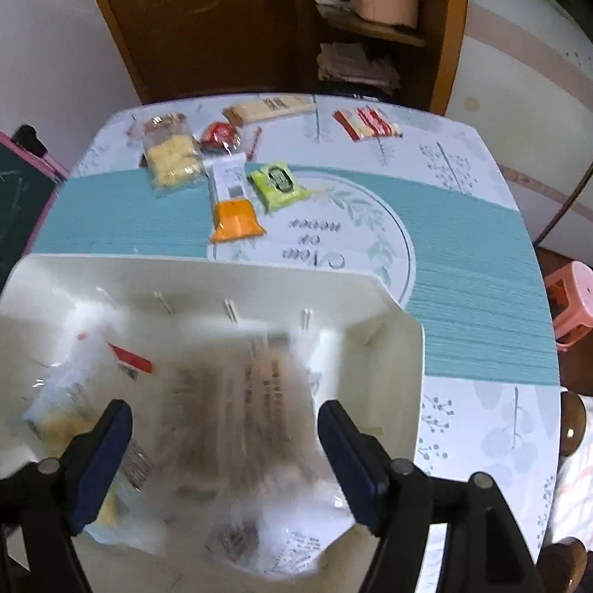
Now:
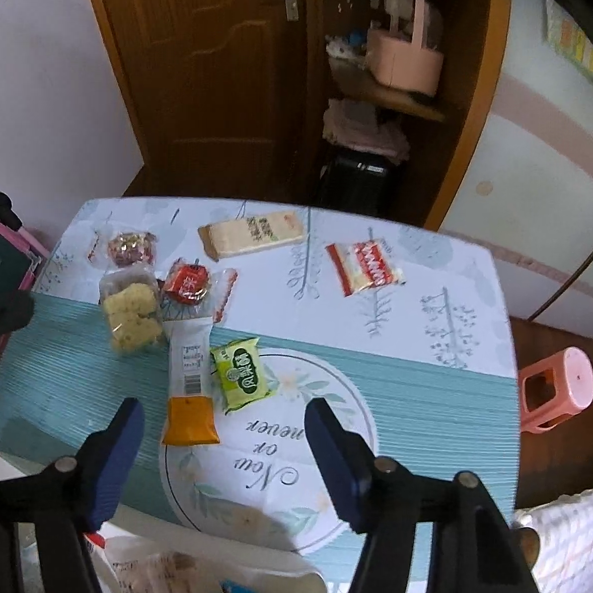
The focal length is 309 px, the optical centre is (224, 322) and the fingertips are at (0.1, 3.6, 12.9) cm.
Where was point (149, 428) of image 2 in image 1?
[196, 239]
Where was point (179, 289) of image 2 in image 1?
[215, 136]
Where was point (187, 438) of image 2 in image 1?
[235, 233]
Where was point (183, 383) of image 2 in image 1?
[227, 192]
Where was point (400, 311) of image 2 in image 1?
[403, 152]
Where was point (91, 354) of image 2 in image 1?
[136, 199]
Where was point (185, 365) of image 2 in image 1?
[227, 180]
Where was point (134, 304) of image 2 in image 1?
[176, 147]
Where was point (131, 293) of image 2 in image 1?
[172, 141]
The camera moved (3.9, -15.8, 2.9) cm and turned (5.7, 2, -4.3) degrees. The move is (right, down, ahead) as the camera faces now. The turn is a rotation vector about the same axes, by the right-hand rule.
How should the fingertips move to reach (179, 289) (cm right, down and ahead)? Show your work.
Match in image 1: (215, 136)
Lens distortion: too large to triangulate
Estimated depth ≈ 31.5 cm
Right of the camera = (x - centre x) × depth / focal length = (179 - 224) × 31.5 / 309 = -4.6 cm
Down from the camera = (y - centre y) × depth / focal length = (289 - 322) × 31.5 / 309 = -3.4 cm
Offset = (right, down, depth) - fingertips = (-4.6, -3.4, 31.5) - (0.1, 3.6, 12.9) = (-4.7, -7.0, 18.6) cm
If I closed now, would that point be between the fingertips? no
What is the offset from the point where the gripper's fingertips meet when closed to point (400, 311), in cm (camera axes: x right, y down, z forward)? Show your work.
Match in image 1: (403, 152)
Lens distortion: too large to triangulate
Estimated depth ≈ 30.2 cm
Right of the camera ≈ 19.5 cm
Down from the camera ≈ -1.2 cm
Offset = (right, down, depth) - fingertips = (19.5, -1.2, 30.2) - (0.1, 3.6, 12.9) = (19.4, -4.8, 17.3) cm
If I closed now, would that point be between the fingertips? no
